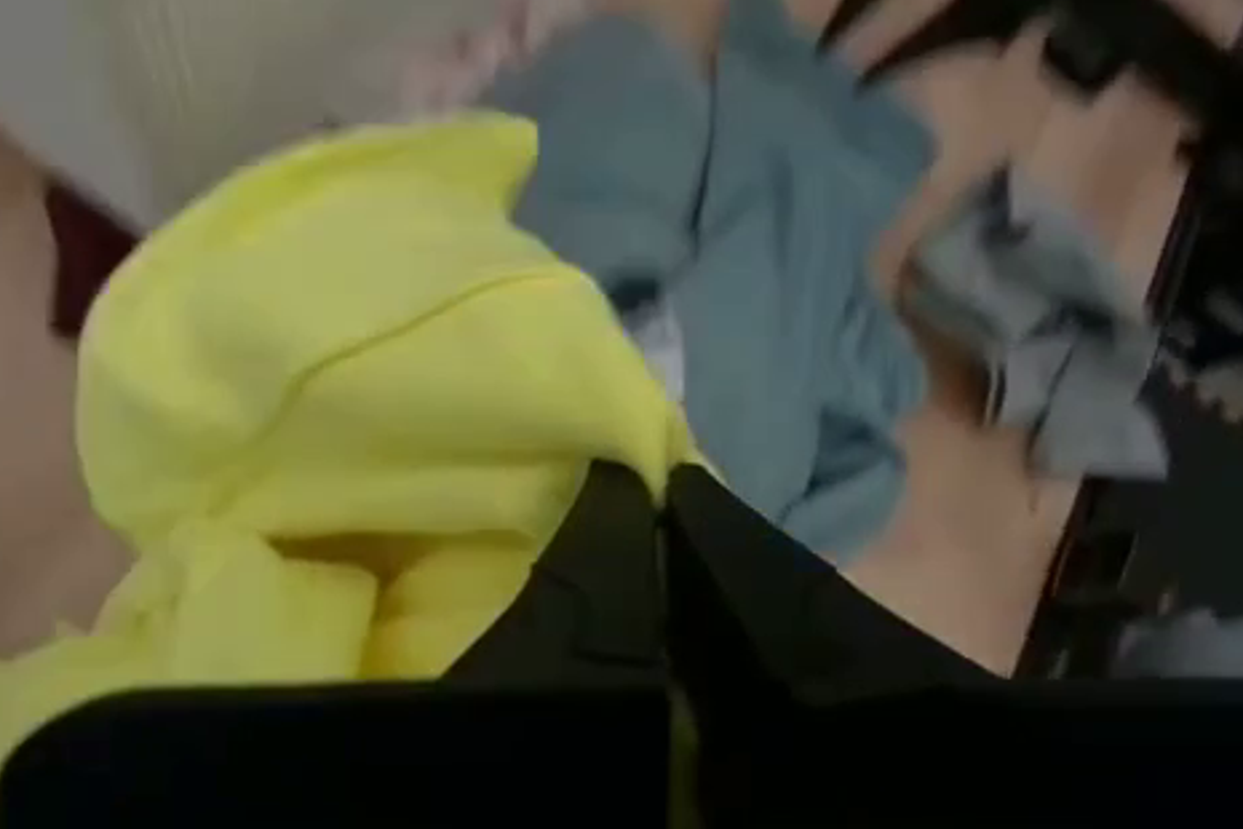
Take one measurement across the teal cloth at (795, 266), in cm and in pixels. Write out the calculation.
Actual size ≈ 27.4 cm
Edge pixels: (597, 20), (910, 410)
Size in pixels = √((910 − 597)² + (410 − 20)²) = 500 px
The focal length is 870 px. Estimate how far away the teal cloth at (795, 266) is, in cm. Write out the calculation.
Depth = focal length × actual size / size in pixels = 870 × 27.4 / 500 = 47.7 cm
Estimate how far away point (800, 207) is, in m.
0.446
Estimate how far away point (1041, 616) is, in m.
0.485
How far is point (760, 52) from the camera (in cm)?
52.5
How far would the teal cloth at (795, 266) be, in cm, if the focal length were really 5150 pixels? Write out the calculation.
Depth = focal length × actual size / size in pixels = 5150 × 27.4 / 500 = 282.2 cm
